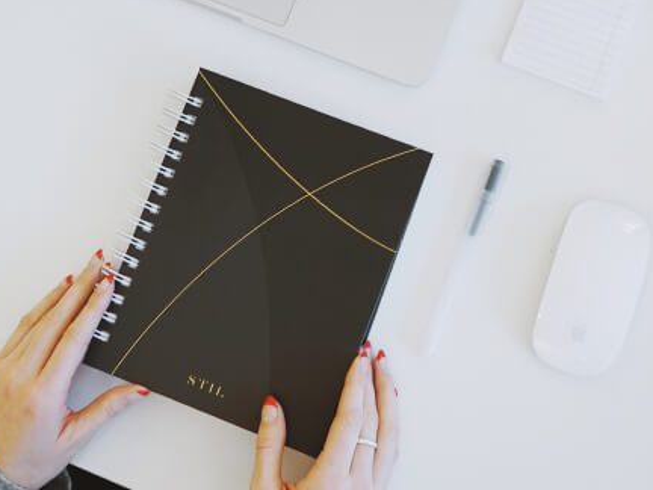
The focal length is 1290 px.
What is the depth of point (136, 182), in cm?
90.2
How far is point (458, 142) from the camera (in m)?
0.892
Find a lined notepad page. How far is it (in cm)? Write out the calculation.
Pixel: (572, 32)
Endpoints: (519, 15), (626, 47)
Size in the image = sqrt((626 - 519)^2 + (47 - 15)^2) = 112 px
Real size: about 7.7 cm
Depth = focal length * real size / size in the image = 1290 * 7.7 / 112 = 88.7 cm
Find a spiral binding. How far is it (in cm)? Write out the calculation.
Pixel: (148, 206)
Endpoints: (97, 339), (188, 97)
Size in the image = sqrt((188 - 97)^2 + (339 - 97)^2) = 259 px
Real size: about 17.6 cm
Depth = focal length * real size / size in the image = 1290 * 17.6 / 259 = 87.7 cm
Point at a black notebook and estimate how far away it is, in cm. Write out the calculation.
Pixel: (259, 257)
Endpoints: (195, 406), (319, 115)
Size in the image = sqrt((319 - 195)^2 + (406 - 115)^2) = 316 px
Real size: about 21.3 cm
Depth = focal length * real size / size in the image = 1290 * 21.3 / 316 = 87.0 cm
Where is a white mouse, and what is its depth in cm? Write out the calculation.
Pixel: (593, 289)
Endpoints: (569, 372), (617, 206)
Size in the image = sqrt((617 - 569)^2 + (372 - 206)^2) = 173 px
Real size: about 11.6 cm
Depth = focal length * real size / size in the image = 1290 * 11.6 / 173 = 86.5 cm
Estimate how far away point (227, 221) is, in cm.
87.9
